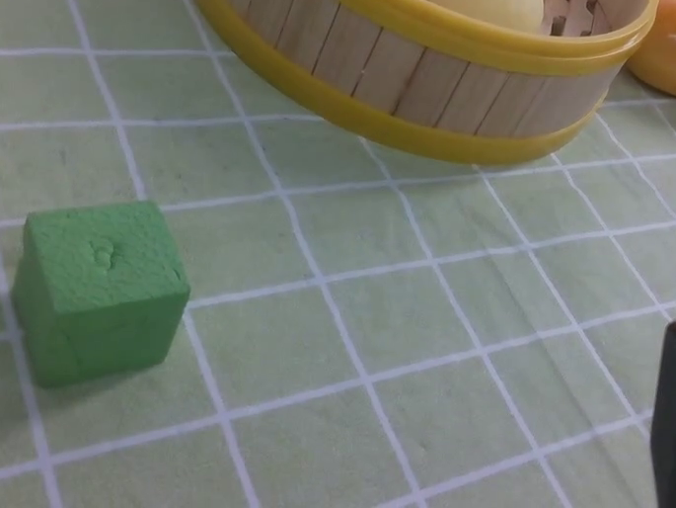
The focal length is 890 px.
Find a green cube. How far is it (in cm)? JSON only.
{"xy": [100, 294], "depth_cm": 22.7}
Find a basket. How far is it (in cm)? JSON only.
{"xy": [464, 91], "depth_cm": 35.0}
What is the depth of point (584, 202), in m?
0.39
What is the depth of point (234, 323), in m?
0.28
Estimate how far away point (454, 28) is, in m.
0.33
